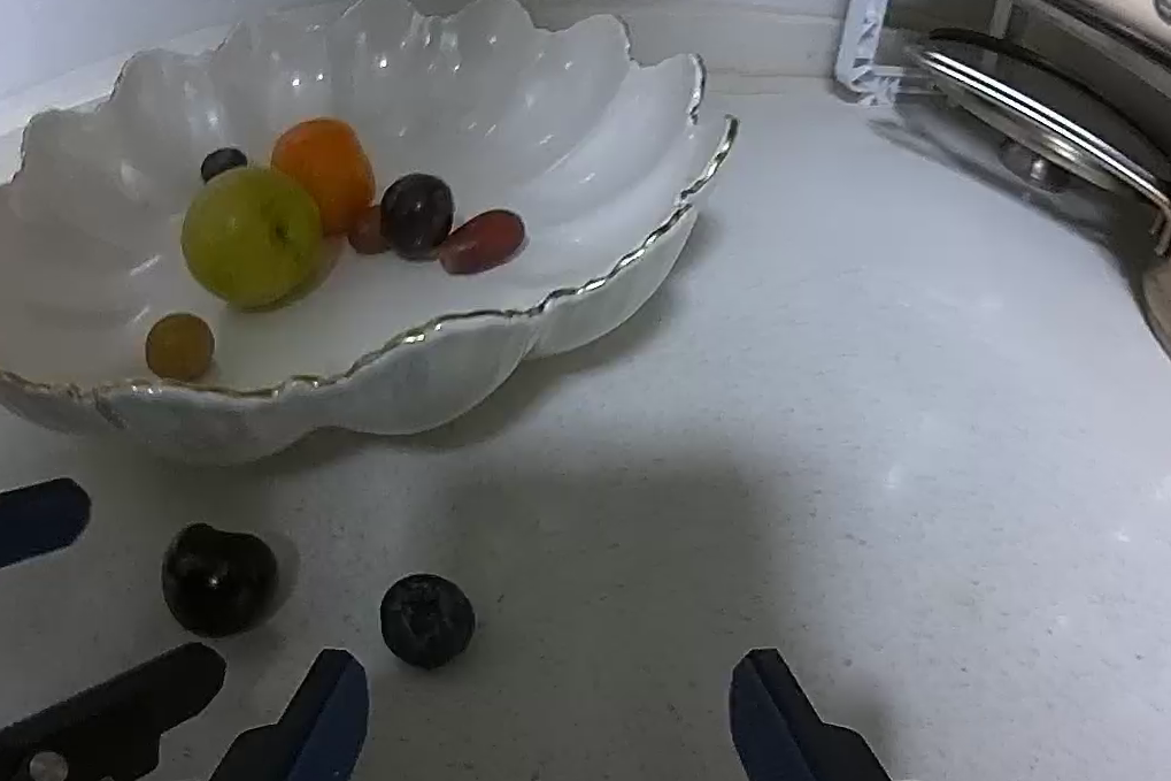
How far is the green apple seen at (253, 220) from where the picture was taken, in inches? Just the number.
7.8
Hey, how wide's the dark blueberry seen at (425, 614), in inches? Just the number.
0.8
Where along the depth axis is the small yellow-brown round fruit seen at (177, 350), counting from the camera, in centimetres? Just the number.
19.6
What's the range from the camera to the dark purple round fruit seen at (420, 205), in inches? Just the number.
8.9
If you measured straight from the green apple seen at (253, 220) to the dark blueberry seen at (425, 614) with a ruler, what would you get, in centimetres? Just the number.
13.6
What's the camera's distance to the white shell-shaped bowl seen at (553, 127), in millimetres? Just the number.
280
